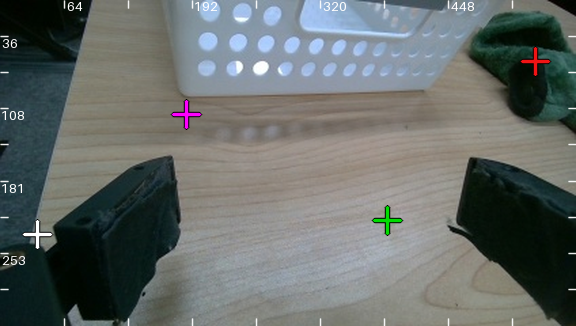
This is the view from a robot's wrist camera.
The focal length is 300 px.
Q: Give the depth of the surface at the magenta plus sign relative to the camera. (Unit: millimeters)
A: 163 mm
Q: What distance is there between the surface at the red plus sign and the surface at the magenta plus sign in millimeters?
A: 285 mm
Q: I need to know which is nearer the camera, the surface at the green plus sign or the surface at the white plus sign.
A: The surface at the white plus sign
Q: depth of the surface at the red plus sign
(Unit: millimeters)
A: 248 mm
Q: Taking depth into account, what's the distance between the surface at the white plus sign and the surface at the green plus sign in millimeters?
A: 147 mm
